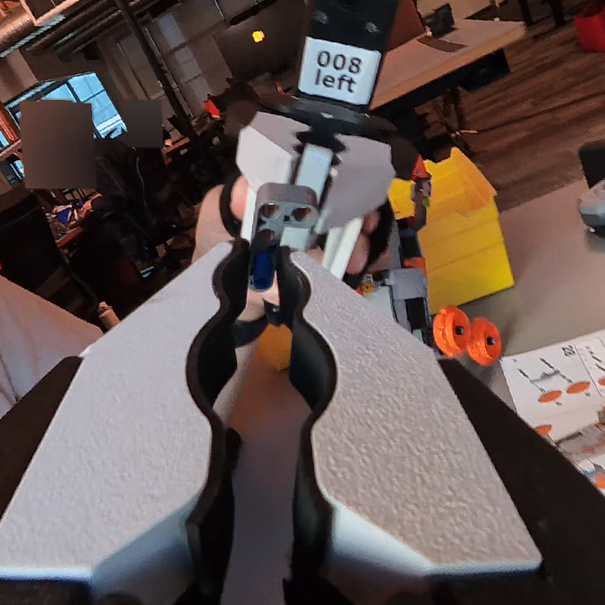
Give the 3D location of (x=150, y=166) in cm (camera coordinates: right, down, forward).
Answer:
(-103.9, -92.7, 377.0)

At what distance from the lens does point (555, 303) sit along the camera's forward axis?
52.0cm

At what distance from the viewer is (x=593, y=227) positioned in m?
0.593

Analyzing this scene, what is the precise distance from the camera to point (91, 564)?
63 mm

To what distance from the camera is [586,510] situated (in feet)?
0.238

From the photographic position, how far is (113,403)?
3.34 inches

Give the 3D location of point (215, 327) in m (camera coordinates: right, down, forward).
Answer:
(-0.016, 0.004, 0.103)

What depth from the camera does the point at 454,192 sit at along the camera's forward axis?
0.714 meters

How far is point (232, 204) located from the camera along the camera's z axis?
0.805 feet

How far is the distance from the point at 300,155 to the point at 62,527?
157 mm

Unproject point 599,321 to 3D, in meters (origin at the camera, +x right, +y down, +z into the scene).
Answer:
(0.237, 0.015, 0.470)

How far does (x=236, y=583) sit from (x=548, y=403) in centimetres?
25.4

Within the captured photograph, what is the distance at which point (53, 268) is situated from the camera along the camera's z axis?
2.808 m

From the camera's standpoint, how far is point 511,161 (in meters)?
3.069
